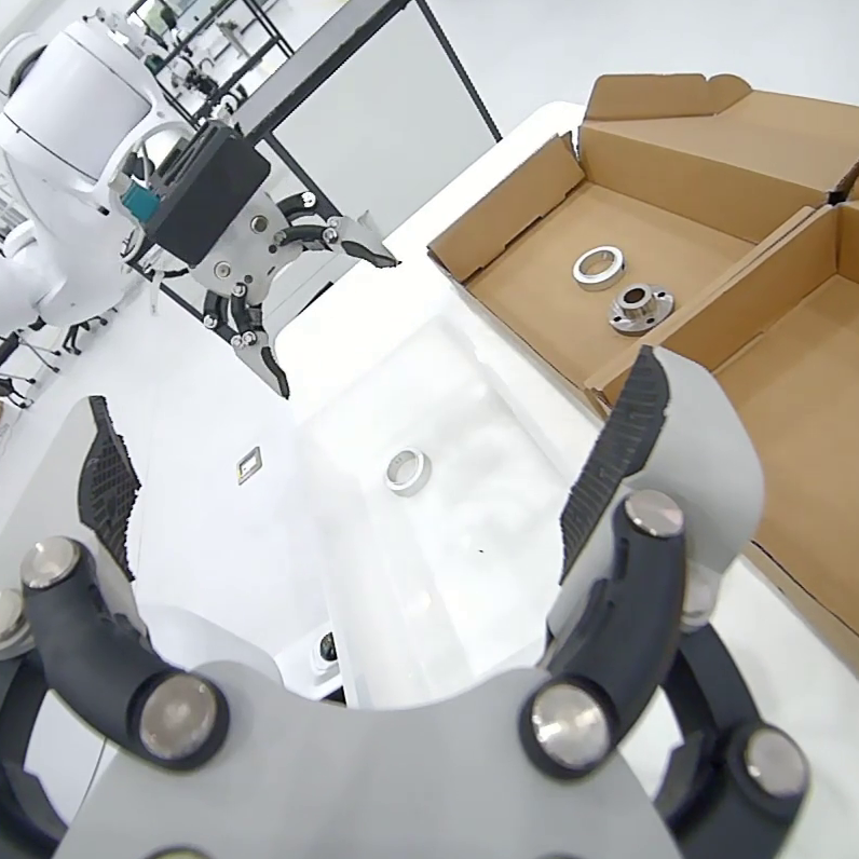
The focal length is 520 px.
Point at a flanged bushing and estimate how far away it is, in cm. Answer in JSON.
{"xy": [638, 307], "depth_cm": 44.8}
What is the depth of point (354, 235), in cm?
34.9
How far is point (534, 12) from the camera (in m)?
2.830
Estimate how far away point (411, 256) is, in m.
0.768
